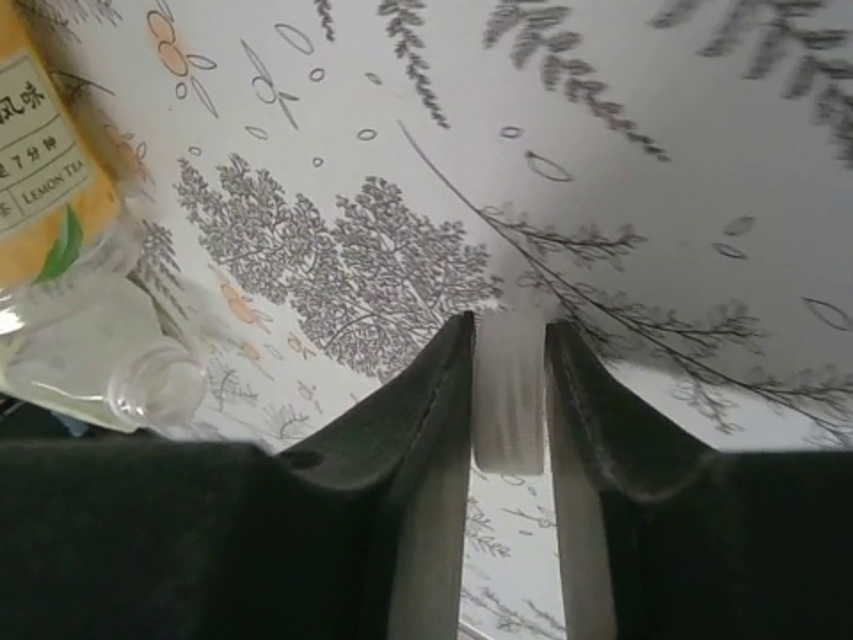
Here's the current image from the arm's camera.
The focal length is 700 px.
Q1. Suppose the white bottle cap @ (512, 392) gets towed away from the lemon tea bottle @ (0, 121). Which side of the white bottle cap @ (512, 392) is at the front, left or right?
A1. right

Q2. Which way should the wrist shift in the image, right or left, to go from hovering above the white bottle cap @ (512, 392) to hovering above the lemon tea bottle @ (0, 121)?
A2. left

Q3. Scanning this photo from bottom to top, which do you reach first, the lemon tea bottle @ (0, 121) or the white bottle cap @ (512, 392)?
A3. the white bottle cap

